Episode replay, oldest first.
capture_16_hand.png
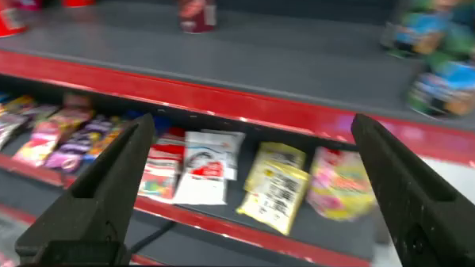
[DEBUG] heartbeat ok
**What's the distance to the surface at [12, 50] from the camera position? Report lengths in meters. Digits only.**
0.445

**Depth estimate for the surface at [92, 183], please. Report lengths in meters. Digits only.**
0.085

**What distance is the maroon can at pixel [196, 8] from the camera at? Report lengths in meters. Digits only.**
0.459

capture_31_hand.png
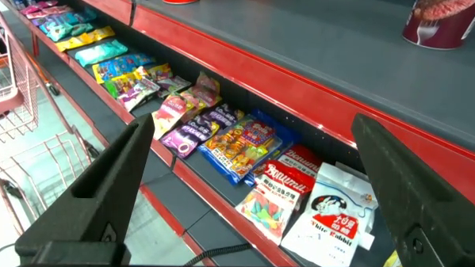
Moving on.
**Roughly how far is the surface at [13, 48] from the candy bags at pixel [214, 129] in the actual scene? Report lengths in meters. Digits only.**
0.680

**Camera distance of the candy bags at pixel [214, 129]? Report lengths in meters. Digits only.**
0.796

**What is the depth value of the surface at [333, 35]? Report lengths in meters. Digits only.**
0.334

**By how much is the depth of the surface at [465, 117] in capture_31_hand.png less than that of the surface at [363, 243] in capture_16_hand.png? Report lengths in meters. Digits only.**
0.422

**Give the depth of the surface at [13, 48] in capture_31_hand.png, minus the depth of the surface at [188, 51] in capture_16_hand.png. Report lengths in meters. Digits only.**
0.366

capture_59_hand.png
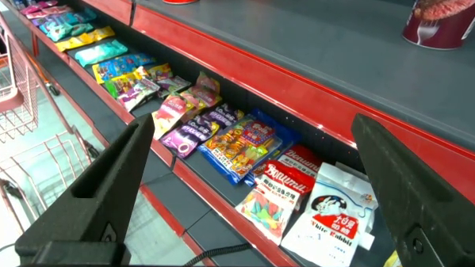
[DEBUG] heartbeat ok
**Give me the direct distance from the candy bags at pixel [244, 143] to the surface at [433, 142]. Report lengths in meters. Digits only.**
0.534

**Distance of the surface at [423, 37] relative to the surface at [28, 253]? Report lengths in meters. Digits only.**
0.388

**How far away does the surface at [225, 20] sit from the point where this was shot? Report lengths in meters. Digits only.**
0.371

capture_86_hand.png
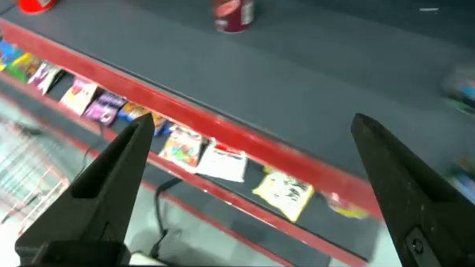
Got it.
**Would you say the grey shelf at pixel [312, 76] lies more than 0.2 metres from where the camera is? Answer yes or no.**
yes

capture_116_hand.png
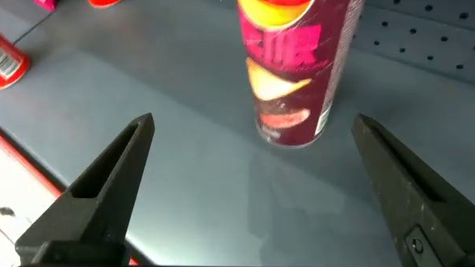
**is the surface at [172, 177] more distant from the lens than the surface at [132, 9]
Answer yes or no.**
no

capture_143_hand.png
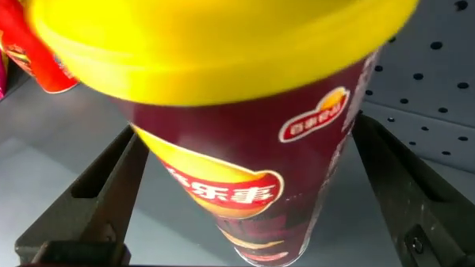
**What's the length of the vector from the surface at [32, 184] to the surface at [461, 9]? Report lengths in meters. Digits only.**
0.382

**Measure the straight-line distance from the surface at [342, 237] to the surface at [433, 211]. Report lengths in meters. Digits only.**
0.152

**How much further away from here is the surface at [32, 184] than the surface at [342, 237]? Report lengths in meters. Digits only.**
0.064

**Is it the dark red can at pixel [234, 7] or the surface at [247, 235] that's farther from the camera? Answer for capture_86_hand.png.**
surface at [247, 235]

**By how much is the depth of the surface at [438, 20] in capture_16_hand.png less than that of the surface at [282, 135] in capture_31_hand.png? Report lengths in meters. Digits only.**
0.382

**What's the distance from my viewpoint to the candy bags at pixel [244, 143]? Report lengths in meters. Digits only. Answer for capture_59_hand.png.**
0.725

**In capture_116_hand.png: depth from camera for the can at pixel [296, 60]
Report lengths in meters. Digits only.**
0.141

